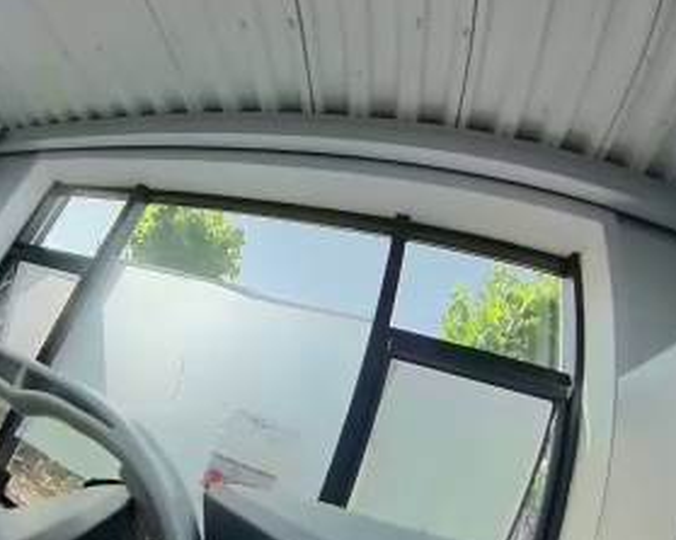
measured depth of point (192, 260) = 200 cm.
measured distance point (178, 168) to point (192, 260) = 58 cm.
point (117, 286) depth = 189 cm.
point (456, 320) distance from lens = 182 cm.
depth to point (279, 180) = 199 cm.
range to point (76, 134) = 202 cm.
